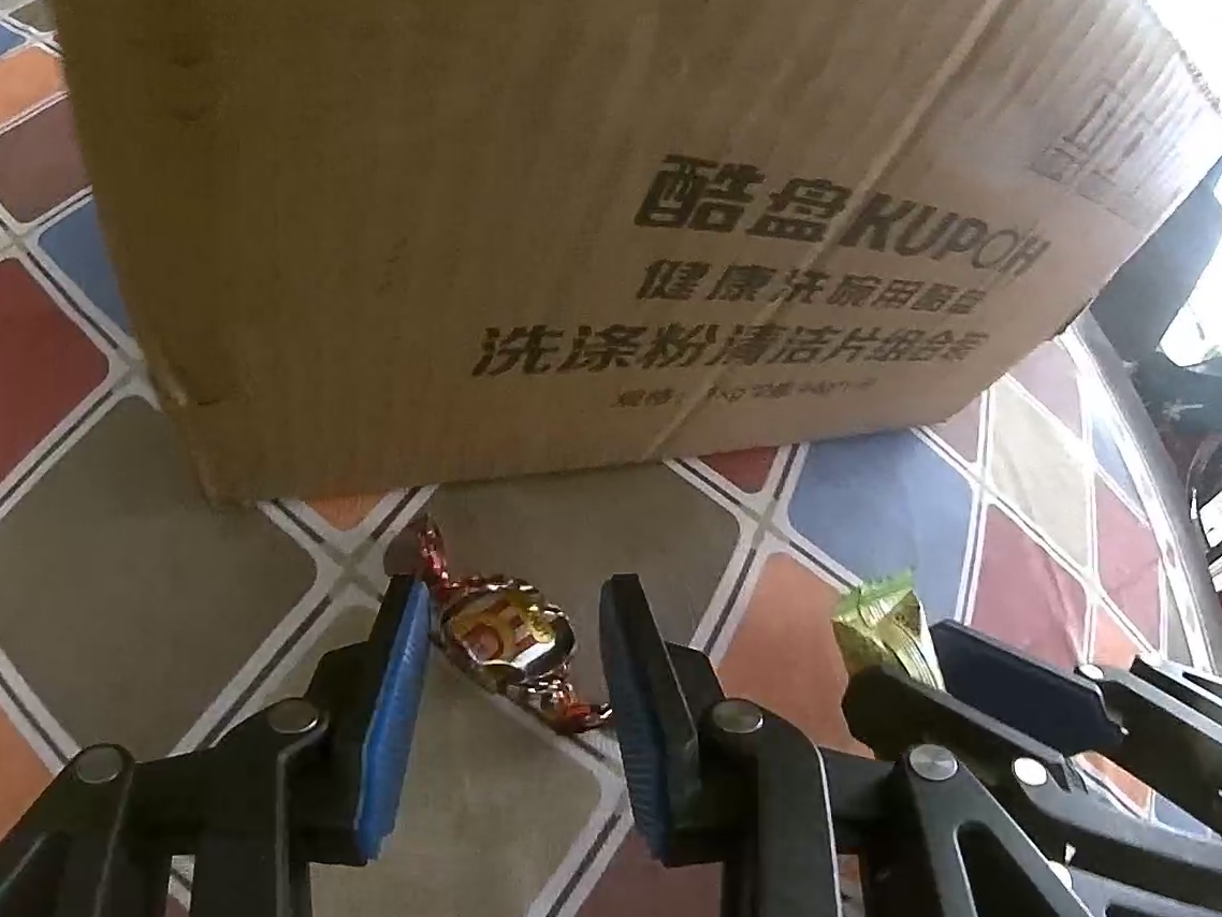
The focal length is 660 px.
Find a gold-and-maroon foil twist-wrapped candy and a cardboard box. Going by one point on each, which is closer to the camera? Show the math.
Gold-and-maroon foil twist-wrapped candy: pixel (500, 634), depth: about 11.8 cm
Cardboard box: pixel (549, 81), depth: about 6.2 cm
Compare the depths: 6.2 < 11.8
Answer: cardboard box
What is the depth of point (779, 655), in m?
0.147
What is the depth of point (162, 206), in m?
0.063
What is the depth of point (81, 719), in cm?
10.5
